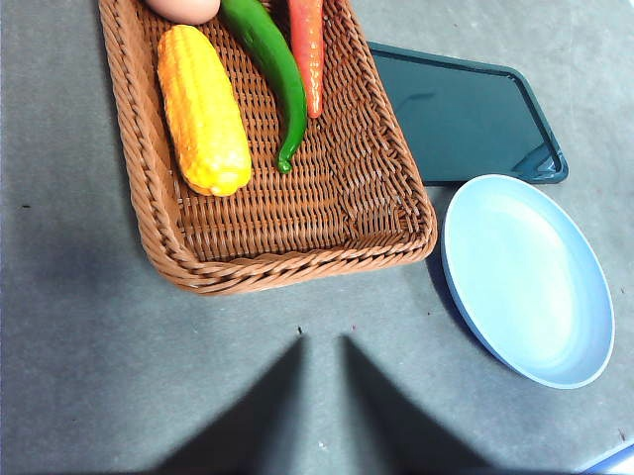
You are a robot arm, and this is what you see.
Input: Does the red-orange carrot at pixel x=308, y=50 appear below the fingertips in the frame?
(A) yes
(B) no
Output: B
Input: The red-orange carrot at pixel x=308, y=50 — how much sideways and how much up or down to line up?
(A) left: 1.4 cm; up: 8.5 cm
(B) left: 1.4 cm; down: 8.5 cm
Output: A
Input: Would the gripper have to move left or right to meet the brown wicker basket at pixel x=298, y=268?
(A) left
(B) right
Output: A
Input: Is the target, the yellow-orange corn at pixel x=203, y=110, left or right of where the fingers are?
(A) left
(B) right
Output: A
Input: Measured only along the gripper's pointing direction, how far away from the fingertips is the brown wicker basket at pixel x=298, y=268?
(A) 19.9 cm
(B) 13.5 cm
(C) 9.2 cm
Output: B
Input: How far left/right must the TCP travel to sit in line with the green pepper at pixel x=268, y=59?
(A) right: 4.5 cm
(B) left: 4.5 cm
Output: B
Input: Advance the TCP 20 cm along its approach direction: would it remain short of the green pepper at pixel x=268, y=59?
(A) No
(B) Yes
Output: B
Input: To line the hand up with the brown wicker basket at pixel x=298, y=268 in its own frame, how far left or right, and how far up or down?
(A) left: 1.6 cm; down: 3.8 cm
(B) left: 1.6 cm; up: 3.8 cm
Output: A
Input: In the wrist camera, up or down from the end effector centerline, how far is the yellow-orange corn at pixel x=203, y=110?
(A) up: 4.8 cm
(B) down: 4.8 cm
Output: A
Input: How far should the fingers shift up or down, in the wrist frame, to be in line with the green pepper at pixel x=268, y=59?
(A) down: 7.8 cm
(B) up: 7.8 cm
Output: B
